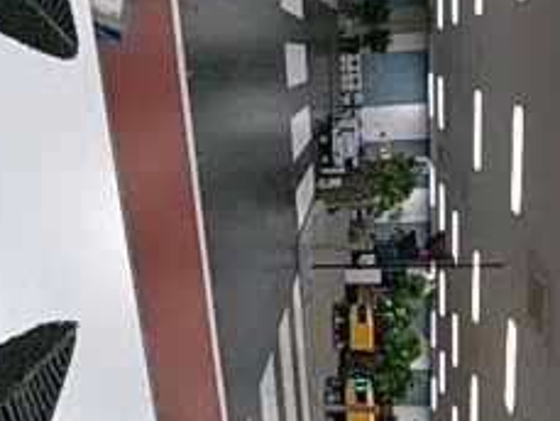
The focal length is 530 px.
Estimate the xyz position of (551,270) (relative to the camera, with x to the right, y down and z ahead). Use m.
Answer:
(2.648, 0.583, 5.139)

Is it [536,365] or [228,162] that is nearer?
[228,162]

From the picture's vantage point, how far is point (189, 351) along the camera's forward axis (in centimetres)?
315.8

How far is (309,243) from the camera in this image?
7.251m

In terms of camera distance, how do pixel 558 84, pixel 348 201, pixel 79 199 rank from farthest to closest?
pixel 348 201 → pixel 558 84 → pixel 79 199

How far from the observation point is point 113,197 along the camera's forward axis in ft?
1.604

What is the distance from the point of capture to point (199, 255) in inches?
132.34

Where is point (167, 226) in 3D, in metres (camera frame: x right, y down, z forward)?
(-0.611, 0.084, 2.898)

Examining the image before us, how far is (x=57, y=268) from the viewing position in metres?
0.408

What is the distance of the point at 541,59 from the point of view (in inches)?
201.86

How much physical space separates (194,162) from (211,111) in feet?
1.756

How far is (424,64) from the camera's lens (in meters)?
9.772

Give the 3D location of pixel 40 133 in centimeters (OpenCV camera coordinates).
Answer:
(-17.6, -5.7, 38.7)

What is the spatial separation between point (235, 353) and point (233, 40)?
242.3cm

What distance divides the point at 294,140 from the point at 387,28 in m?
4.418

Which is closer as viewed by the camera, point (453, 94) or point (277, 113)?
point (277, 113)

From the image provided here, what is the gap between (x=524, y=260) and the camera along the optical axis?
19.766 feet

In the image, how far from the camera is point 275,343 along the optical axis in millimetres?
5264

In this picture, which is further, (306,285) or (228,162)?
(306,285)

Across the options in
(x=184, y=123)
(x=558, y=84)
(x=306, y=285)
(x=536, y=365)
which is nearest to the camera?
(x=184, y=123)

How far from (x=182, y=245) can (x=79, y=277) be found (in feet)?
8.855

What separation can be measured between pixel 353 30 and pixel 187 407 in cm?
850.4

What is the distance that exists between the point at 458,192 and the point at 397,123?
1.798 m
